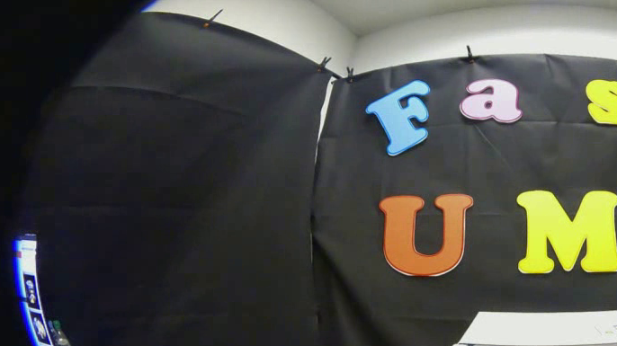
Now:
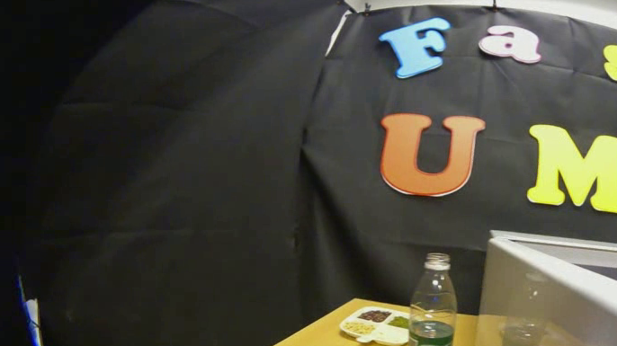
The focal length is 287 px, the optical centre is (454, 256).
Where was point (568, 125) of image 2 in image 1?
[555, 186]
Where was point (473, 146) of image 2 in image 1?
[464, 224]
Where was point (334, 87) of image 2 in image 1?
[331, 172]
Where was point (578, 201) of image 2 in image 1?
[568, 266]
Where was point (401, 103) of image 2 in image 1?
[395, 184]
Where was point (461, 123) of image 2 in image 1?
[451, 202]
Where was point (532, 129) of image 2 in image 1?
[519, 198]
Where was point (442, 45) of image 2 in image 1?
[424, 113]
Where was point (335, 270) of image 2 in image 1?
[356, 341]
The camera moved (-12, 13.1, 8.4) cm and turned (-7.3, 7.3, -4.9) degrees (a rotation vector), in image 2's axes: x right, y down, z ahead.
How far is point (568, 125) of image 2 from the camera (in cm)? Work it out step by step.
Same point in image 1: (555, 186)
Lens distortion: too large to triangulate
Depth ≈ 76.8 cm
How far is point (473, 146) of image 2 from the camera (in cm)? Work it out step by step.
Same point in image 1: (464, 224)
Lens distortion: too large to triangulate
Depth ≈ 78.1 cm
